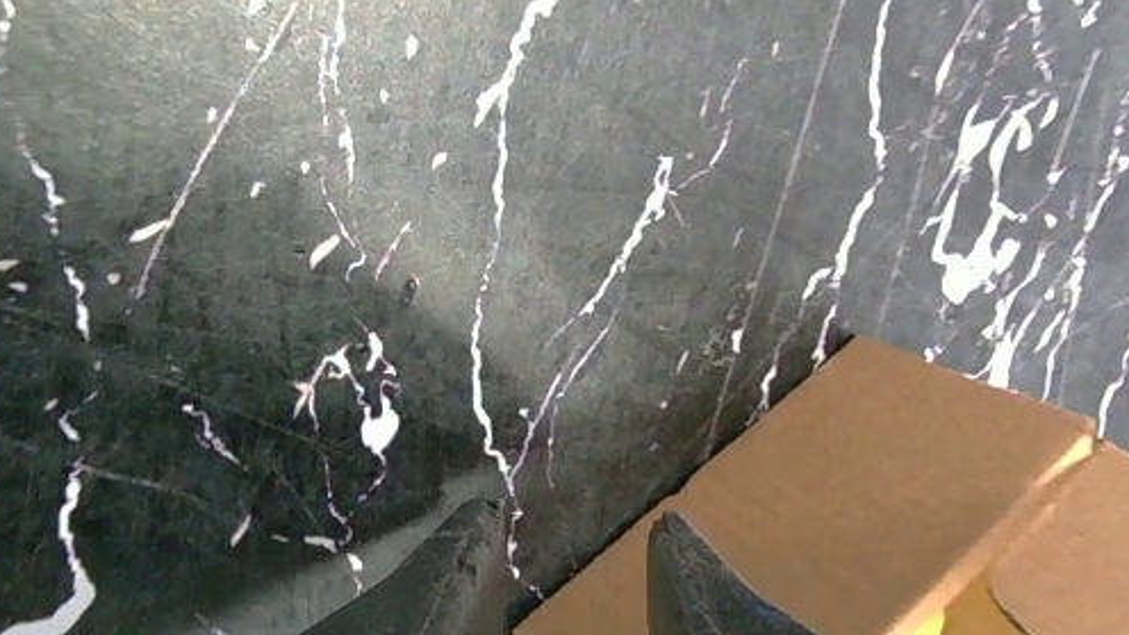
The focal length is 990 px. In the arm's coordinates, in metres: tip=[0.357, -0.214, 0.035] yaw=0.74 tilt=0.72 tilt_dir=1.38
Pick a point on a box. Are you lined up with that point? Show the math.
Box: pixel (923, 506)
Going straight down, the gripper lands at: (513, 476)
Gap right in the image ≈ 0.054 m
Gap up in the image ≈ -0.005 m
Image right, in the arm's axes = (cos(yaw), sin(yaw)) = (cos(0.74), sin(0.74)) = (0.738, 0.674)
Image up, in the arm's axes = (-sin(yaw), cos(yaw)) = (-0.674, 0.738)
Move = gap right * image right + gap up * image up = 0.054 * (0.738, 0.674) + (-0.005) * (-0.674, 0.738) = (0.043, 0.033) m
Goal = tip + move = (0.357, -0.214) + (0.043, 0.033) = (0.400, -0.181) m
Length of the move = sqrt(0.043^2 + 0.033^2) = 0.054 m
Lined up (within 0.02 m)? 0.054 >= 0.02, so no
